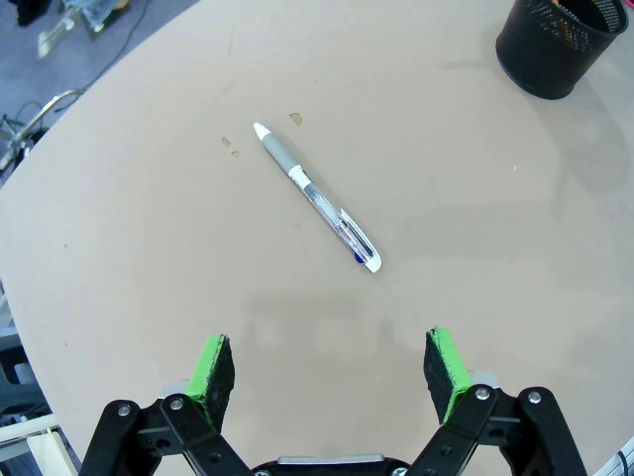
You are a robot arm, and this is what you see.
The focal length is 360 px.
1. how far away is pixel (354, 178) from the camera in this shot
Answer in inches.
9.9 inches
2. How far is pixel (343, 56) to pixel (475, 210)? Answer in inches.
6.3 inches
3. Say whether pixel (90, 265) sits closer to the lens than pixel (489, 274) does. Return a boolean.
False
